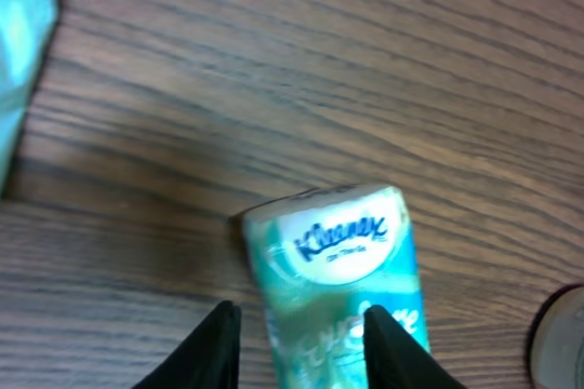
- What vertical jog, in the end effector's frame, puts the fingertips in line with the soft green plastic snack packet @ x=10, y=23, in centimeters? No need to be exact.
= up: 7
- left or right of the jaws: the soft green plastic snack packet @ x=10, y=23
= left
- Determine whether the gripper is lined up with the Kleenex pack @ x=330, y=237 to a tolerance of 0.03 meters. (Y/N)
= Y
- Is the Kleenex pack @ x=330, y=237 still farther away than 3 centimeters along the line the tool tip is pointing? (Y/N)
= N
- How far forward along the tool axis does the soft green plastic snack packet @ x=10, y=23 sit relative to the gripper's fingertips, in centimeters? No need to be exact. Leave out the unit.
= 2
